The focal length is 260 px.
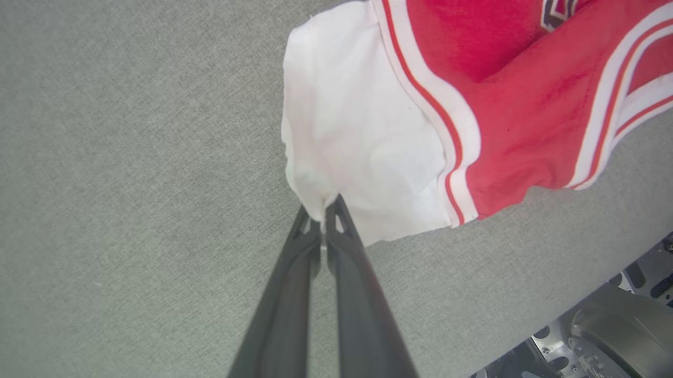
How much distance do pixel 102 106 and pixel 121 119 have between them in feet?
0.061

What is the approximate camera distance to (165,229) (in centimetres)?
17.0

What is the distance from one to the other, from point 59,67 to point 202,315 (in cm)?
20.5

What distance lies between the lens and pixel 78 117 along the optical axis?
17.0cm

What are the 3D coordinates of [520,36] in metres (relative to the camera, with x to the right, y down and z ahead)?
(0.107, -0.084, 0.145)

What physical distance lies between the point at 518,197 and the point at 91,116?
289mm

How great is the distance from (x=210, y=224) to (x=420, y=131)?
5.71 inches

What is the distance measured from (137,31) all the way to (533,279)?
1.057ft

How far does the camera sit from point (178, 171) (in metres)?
0.166

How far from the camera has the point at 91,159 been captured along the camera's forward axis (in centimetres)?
17.0

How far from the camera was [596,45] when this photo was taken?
0.128 meters

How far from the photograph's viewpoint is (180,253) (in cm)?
17.1

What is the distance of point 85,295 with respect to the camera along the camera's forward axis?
17.7cm

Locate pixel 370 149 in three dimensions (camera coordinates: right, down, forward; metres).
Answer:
(0.020, -0.017, 0.149)

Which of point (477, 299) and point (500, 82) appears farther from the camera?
point (477, 299)

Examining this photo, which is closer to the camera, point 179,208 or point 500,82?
point 500,82

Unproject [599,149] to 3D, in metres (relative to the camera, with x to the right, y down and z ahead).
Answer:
(0.151, -0.017, 0.140)

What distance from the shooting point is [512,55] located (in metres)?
0.147

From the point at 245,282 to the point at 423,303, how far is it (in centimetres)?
12.2

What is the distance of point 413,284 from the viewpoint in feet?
0.565

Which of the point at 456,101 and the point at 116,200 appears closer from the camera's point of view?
the point at 456,101
